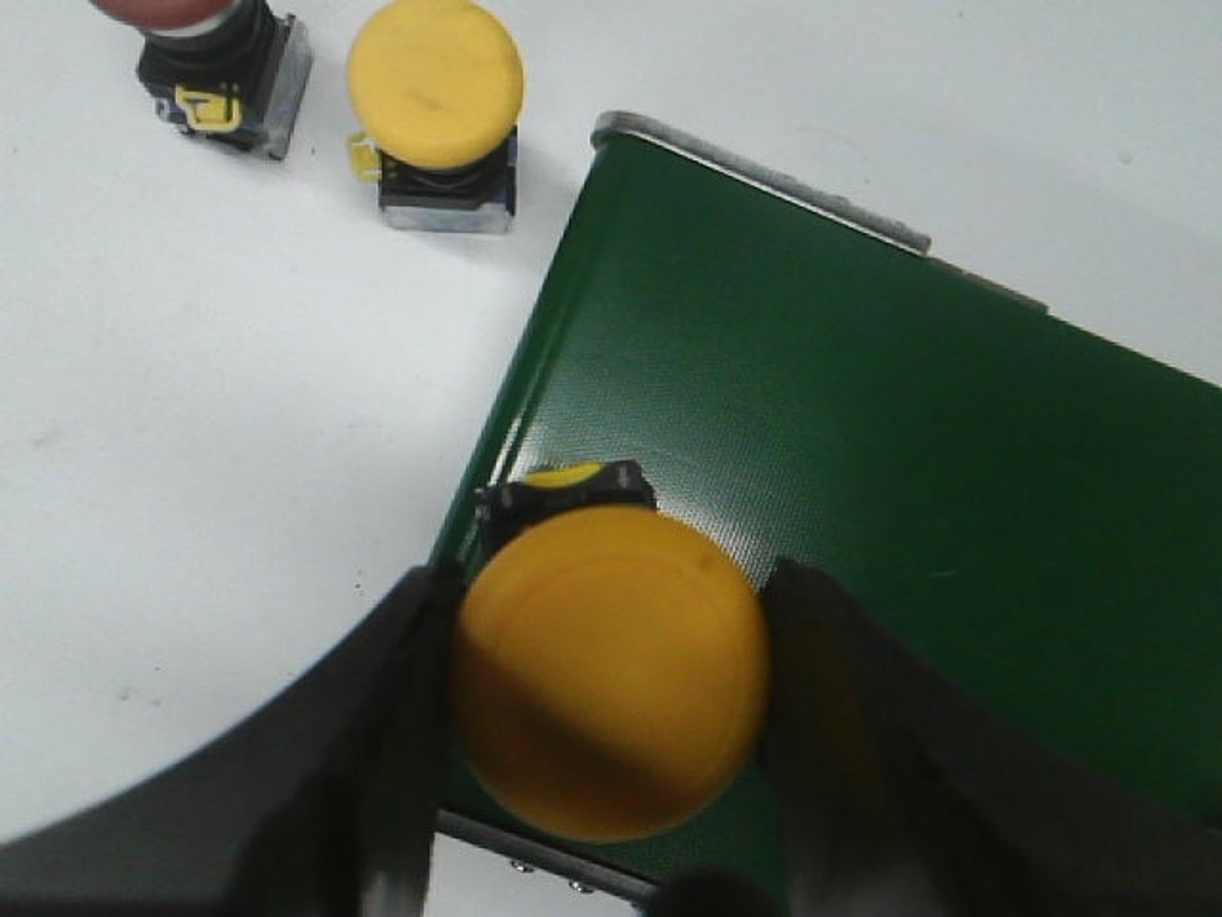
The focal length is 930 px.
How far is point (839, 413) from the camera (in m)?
0.21
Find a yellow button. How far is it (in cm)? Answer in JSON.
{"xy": [434, 65], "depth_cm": 20.4}
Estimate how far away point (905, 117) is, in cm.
29.7
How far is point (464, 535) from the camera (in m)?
0.20
